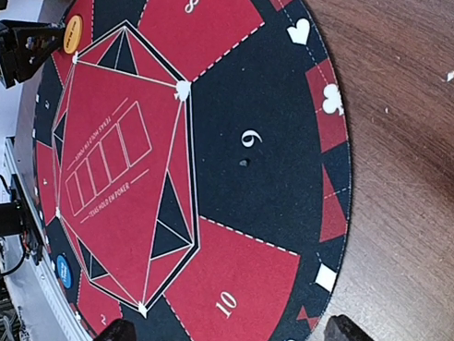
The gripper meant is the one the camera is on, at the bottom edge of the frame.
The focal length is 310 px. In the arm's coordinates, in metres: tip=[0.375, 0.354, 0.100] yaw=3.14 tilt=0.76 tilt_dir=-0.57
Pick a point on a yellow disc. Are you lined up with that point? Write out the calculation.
Yellow disc: pixel (74, 30)
Going straight down, the gripper lands at: (327, 264)
Gap right in the picture ≈ -0.291 m
Gap up in the picture ≈ 0.219 m
Picture right, in the arm's axes = (cos(yaw), sin(yaw)) = (cos(3.14), sin(3.14)) = (-1.000, 0.002)
Picture up, in the arm's axes = (-sin(yaw), cos(yaw)) = (-0.002, -1.000)
Move = gap right × picture right + gap up × picture up = -0.291 × (-1.000, 0.002) + 0.219 × (-0.002, -1.000) = (0.291, -0.220) m
Target = tip + move = (0.375, 0.354) + (0.291, -0.220) = (0.666, 0.134) m
Distance to move = √(0.291² + (-0.220)²) = 0.365 m
Lined up (within 0.02 m)? 0.365 ≥ 0.02, so no
